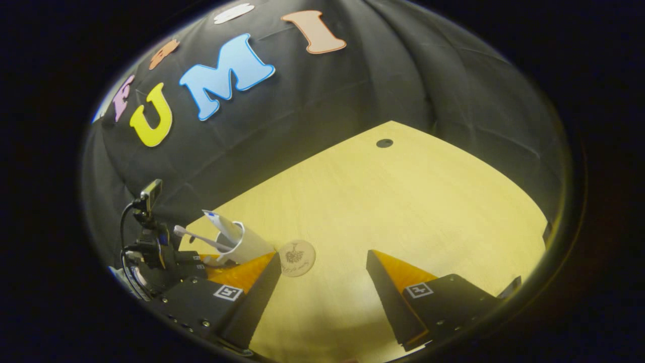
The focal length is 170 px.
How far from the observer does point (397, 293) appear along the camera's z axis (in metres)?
0.07

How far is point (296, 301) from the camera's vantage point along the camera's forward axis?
0.20 metres

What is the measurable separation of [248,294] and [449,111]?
0.71m

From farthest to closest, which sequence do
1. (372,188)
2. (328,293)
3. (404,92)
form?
(404,92), (372,188), (328,293)

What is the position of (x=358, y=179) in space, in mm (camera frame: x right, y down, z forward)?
(87, -20, 387)

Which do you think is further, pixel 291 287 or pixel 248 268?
pixel 291 287

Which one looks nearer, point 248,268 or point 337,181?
point 248,268

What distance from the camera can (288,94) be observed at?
46.3cm

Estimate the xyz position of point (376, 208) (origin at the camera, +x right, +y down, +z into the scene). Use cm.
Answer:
(10.2, 4.8, 29.7)

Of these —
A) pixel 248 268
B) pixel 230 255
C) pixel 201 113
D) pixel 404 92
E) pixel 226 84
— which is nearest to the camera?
pixel 248 268

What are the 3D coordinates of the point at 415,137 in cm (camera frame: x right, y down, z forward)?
(27.7, -16.4, 40.6)

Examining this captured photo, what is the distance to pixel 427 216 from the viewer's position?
231mm

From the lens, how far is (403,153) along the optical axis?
0.38 meters

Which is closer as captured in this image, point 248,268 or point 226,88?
point 248,268

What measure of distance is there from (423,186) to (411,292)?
0.27 metres

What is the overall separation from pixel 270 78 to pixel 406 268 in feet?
2.05

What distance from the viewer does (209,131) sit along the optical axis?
0.49 m

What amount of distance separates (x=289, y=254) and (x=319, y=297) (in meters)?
0.12

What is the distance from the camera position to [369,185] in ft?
1.16

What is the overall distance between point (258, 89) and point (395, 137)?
0.49 m

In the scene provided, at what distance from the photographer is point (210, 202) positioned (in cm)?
65.9

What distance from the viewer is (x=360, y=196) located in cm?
34.1

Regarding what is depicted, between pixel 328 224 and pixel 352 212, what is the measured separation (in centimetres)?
5.5
